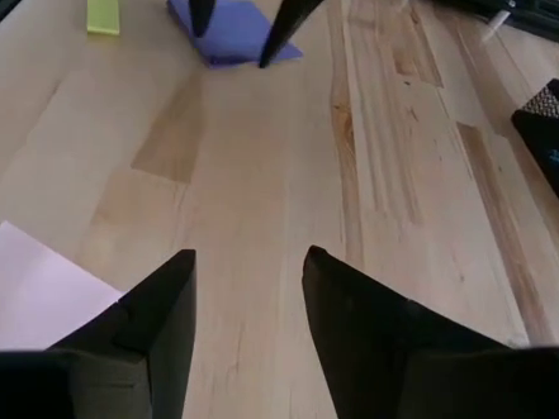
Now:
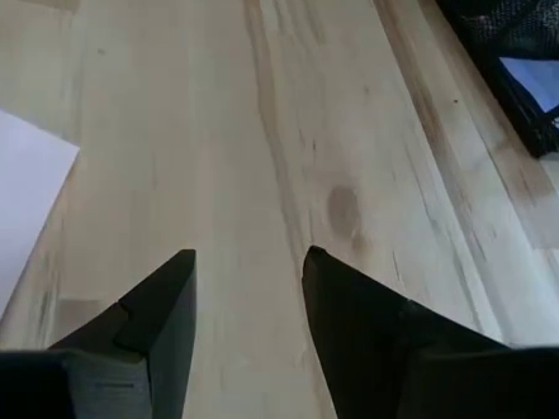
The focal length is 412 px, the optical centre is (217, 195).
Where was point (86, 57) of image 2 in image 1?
[191, 231]
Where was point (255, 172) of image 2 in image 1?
hidden
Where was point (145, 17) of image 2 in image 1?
[247, 190]
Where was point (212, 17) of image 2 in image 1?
[309, 191]
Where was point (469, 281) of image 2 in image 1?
out of view
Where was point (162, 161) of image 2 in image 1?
[247, 348]
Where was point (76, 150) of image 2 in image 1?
hidden
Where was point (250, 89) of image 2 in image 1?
hidden
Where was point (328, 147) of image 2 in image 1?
hidden
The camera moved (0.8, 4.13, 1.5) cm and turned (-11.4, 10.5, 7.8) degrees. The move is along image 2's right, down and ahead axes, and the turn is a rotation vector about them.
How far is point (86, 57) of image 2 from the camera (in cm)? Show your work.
Match in image 1: (191, 231)
Lens distortion: small
With the camera's turn undone = (191, 231) rotated by (11.4, -10.5, -7.8) degrees = (113, 157)
Shift in y = 157 - 57 = 100 px
Pixels from centre = 157 - 195 = -38 px
Depth = (focal length × move down - pixels from centre × move ahead) / shift = (412 × 4.13 - (-38) × 1.5) / 100 = (1701.56 - (-57)) / 100 = 1758.56 / 100 = 17.6 cm
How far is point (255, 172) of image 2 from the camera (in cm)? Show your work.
Match in image 1: hidden, so can't triangulate
Depth ≈ 17.2 cm
